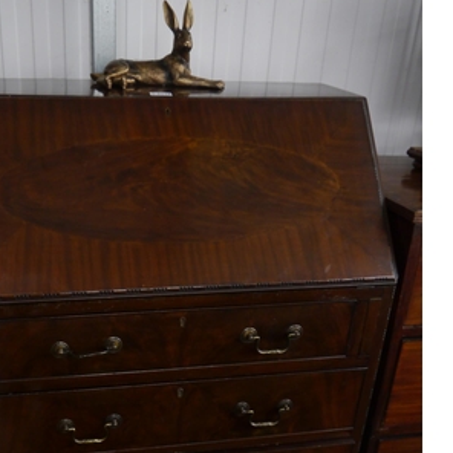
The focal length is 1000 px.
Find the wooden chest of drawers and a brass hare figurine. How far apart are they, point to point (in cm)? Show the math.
Wooden chest of drawers: pixel (158, 319), depth ~ 169.7 cm
Brass hare figurine: pixel (164, 66), depth ~ 184.1 cm
Difference across the image ~ 46.8 cm
Depth difference = 184.1 - 169.7 = 14.4 cm
Straight-line distance = sqrt(difference across the image**2 + depth difference**2) = sqrt(46.8**2 + 14.4**2) = 49.0 cm
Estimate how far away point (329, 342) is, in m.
1.792
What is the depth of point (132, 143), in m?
1.735
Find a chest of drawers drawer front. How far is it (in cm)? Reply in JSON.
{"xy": [162, 415], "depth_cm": 180.1}
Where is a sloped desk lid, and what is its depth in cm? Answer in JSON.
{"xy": [152, 190], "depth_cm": 171.9}
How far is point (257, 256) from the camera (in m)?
1.718
